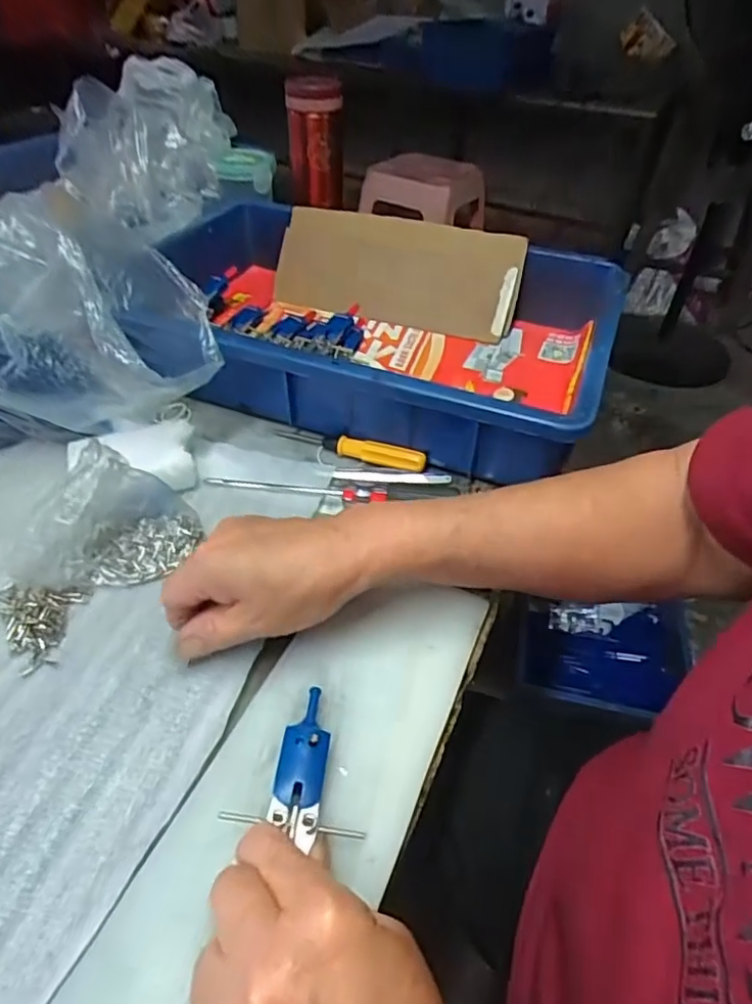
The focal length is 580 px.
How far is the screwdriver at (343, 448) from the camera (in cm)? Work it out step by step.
Edges: (276, 432), (427, 465)
Actual size across the view ≈ 11.7 cm
Size in the image = √((427 − 276)² + (465 − 432)²) = 155 px
Distance from the camera = focal length × actual size ÷ size in the image = 580 × 11.7 ÷ 155 = 43.8 cm
